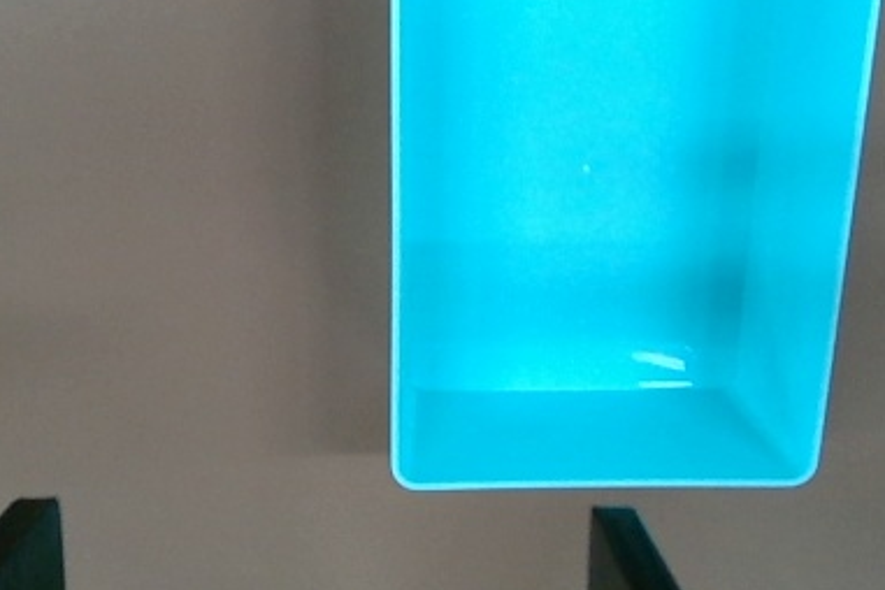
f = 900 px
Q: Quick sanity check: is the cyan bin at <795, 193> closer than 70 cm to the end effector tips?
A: yep
